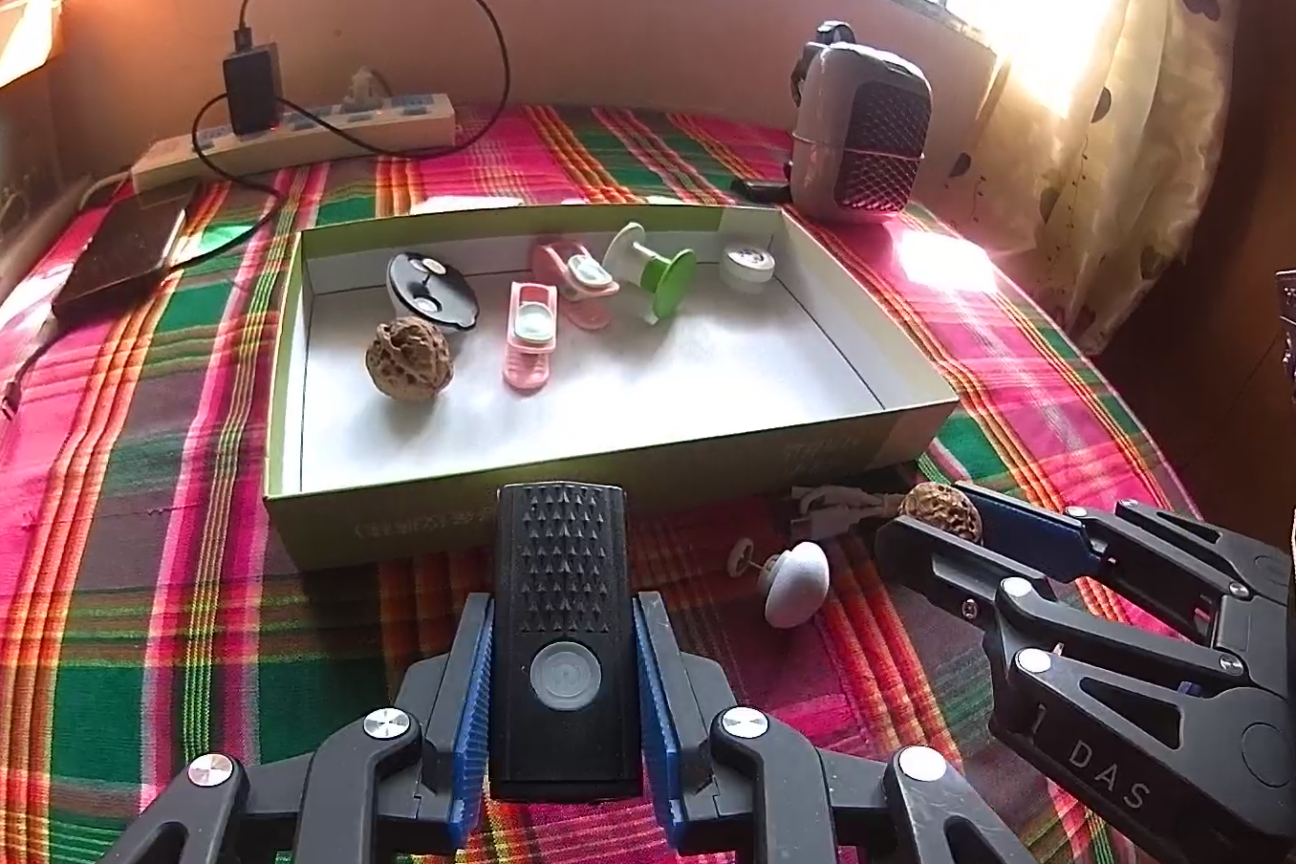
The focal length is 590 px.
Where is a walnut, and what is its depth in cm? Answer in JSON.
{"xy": [409, 365], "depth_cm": 19.1}
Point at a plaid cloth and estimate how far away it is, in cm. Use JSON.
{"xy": [85, 611], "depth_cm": 14.1}
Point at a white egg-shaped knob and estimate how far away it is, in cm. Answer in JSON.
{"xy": [797, 580], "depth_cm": 15.2}
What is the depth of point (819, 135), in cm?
31.8
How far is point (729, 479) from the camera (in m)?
0.181
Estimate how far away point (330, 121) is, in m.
0.361
